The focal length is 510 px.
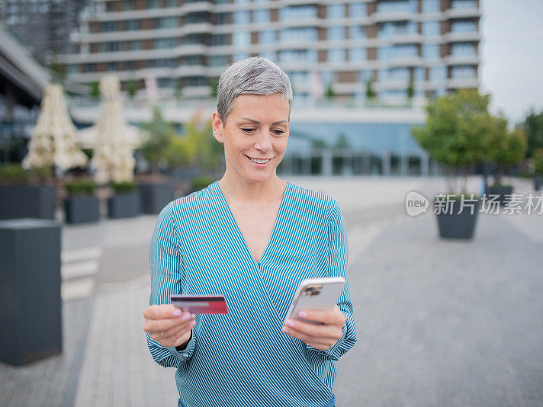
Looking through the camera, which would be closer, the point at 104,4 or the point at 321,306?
the point at 321,306

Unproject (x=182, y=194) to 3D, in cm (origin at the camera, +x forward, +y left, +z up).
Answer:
(1901, 333, 33)

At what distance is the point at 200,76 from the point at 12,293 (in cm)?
5976

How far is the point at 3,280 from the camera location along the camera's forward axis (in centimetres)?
423

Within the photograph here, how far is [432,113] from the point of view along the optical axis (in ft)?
42.8

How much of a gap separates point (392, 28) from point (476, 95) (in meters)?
48.1

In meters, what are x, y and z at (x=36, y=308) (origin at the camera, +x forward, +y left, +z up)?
(4.30, 1.99, -0.89)

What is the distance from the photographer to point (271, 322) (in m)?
1.55

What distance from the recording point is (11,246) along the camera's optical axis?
4.15 meters

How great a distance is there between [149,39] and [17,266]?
6416 centimetres

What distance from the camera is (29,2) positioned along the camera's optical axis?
25.5 m

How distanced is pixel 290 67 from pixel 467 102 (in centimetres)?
4763

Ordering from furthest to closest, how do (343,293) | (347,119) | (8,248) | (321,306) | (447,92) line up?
1. (447,92)
2. (347,119)
3. (8,248)
4. (343,293)
5. (321,306)

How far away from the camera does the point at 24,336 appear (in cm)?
427

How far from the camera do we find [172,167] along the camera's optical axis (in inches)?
1220

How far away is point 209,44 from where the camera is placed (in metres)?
61.7

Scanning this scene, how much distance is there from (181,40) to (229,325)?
64755mm

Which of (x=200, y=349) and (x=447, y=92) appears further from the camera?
(x=447, y=92)

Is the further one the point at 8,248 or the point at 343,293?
the point at 8,248

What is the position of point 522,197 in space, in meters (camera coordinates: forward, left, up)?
(8.94, -4.41, 0.11)

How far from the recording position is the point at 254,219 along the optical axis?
1640 mm

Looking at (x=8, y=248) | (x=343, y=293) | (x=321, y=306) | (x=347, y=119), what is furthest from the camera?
(x=347, y=119)

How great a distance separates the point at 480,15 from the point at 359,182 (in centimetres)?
2901
